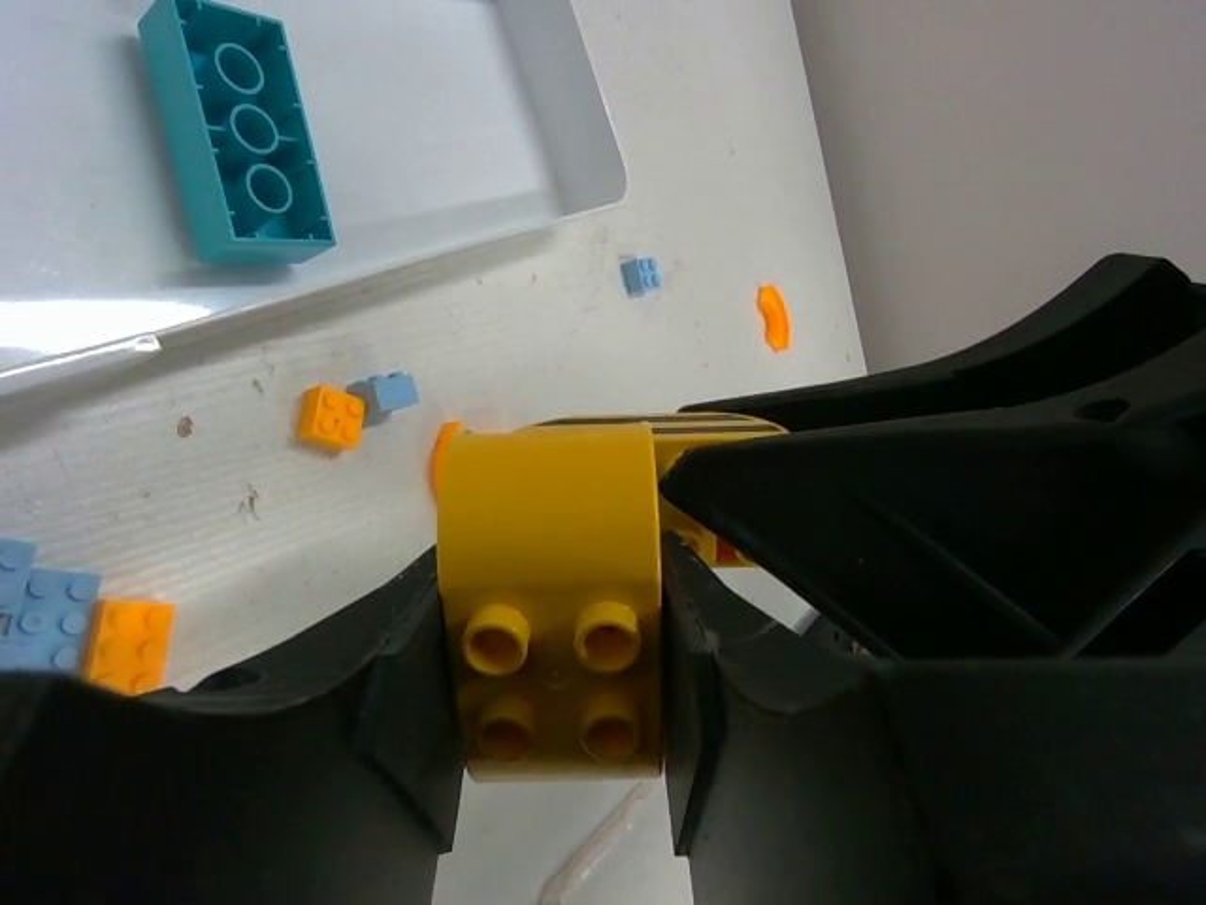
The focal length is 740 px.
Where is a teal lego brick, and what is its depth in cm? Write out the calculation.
Location: (219, 65)
Opposite edges: (169, 146), (304, 112)
Apparent size = sqrt((304 - 169)^2 + (146 - 112)^2) = 139 px
True size ≈ 3.6 cm
Distance = focal length * true size / apparent size = 740 * 3.6 / 139 = 19.2 cm
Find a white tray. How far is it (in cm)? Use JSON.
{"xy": [458, 114], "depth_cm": 28.9}
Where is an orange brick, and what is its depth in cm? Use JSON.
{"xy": [132, 630], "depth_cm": 17.6}
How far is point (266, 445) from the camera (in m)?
0.216
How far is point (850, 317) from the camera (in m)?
0.631
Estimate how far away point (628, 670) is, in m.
0.109
